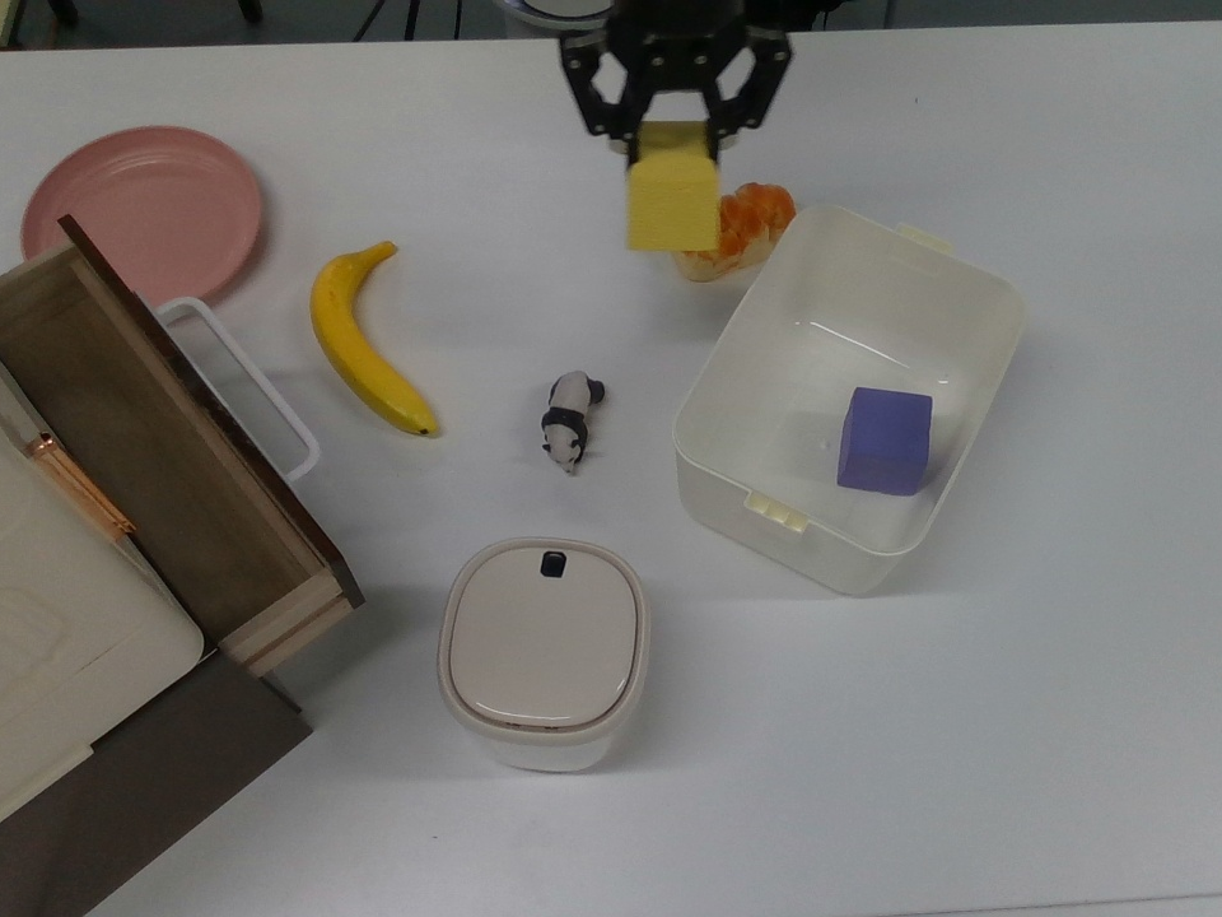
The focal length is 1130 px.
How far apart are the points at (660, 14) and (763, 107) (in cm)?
10.8
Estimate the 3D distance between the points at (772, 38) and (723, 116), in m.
0.055
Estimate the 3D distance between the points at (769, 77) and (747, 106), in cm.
2.4
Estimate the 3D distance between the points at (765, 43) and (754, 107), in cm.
4.0
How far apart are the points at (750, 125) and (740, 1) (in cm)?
8.9
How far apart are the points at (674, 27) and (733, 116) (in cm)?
9.9
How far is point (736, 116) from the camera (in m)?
0.713
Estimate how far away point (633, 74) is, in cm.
67.7
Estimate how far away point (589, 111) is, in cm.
69.1
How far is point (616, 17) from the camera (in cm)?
64.8
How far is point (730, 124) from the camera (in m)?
0.714
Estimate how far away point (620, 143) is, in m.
0.720
